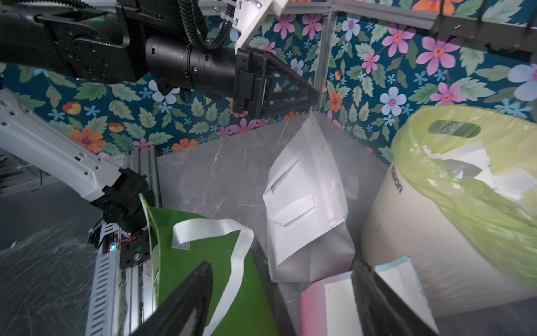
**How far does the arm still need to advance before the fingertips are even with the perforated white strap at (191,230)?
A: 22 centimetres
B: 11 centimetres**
B: 11 centimetres

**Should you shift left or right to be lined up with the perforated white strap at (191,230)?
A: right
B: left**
B: left

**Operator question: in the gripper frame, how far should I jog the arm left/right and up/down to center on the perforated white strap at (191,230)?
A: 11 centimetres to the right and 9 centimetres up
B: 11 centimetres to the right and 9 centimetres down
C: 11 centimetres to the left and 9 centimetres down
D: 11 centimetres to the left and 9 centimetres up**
C: 11 centimetres to the left and 9 centimetres down

